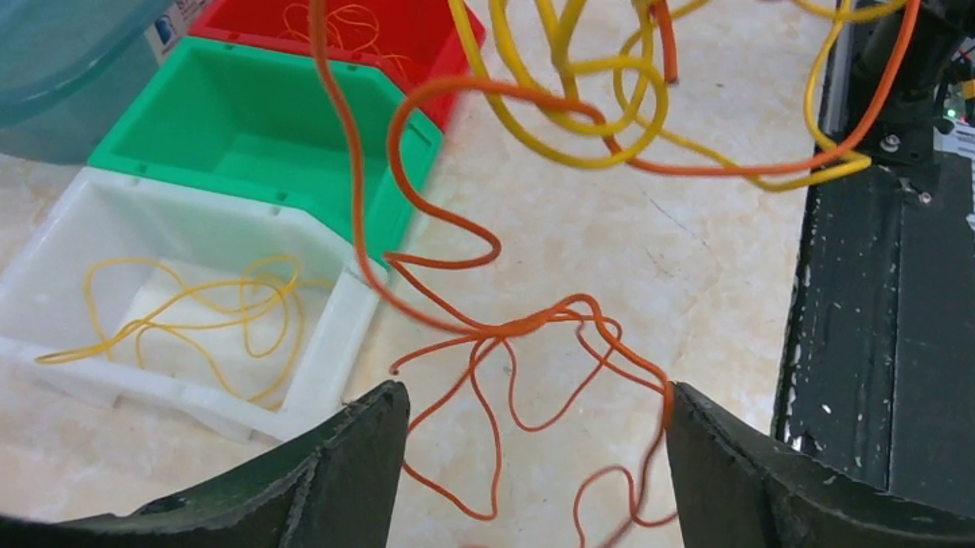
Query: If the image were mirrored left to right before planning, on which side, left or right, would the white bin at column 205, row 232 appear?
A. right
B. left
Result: A
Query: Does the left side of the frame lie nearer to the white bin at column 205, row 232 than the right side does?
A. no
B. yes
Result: B
